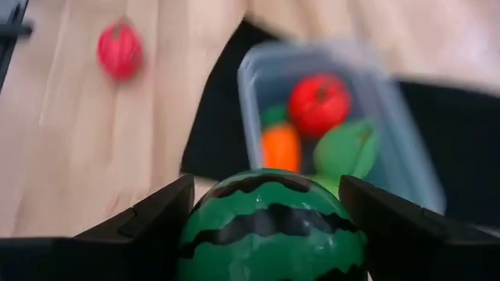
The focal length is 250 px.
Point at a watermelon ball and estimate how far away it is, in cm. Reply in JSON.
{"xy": [269, 230], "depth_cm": 6.4}
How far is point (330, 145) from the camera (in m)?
0.212
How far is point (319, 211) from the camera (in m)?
0.070
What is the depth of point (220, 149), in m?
0.280
